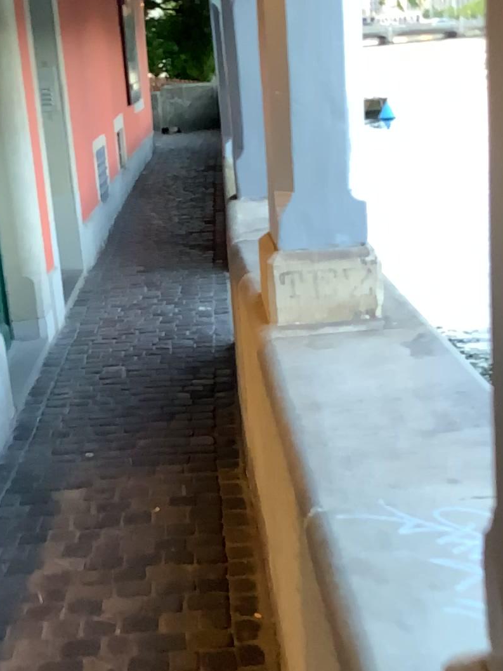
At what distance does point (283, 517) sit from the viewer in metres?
1.90

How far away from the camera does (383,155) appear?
8.16 ft

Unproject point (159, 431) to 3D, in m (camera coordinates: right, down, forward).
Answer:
(-0.35, 0.37, 3.86)

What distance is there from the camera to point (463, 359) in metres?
2.14

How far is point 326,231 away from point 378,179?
0.19m

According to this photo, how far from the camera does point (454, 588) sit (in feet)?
4.26

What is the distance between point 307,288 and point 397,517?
107 cm

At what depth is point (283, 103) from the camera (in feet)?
7.95

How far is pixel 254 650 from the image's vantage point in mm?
2421

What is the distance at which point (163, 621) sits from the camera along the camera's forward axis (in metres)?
2.56

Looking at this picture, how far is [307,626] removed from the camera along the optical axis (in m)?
1.76

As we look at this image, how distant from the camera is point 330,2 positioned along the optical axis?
91.1 inches

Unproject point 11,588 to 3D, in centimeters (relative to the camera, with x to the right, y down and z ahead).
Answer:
(-66, 70, 277)

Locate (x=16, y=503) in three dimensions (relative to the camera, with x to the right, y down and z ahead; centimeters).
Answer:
(-78, 55, 331)
